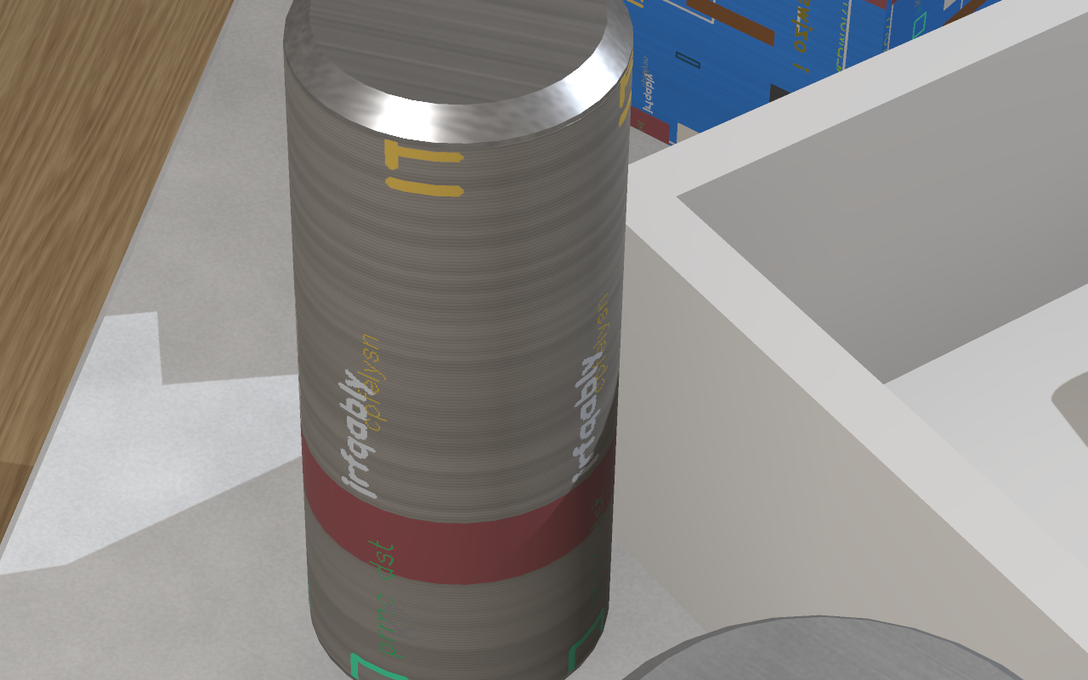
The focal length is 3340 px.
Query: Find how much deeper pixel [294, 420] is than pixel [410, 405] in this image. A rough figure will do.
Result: 106 mm
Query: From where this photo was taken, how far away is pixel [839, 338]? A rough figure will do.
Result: 618 mm
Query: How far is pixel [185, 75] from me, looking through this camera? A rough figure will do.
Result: 1874 mm
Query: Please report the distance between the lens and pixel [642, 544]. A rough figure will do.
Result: 601 mm
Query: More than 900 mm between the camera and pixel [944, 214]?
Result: No
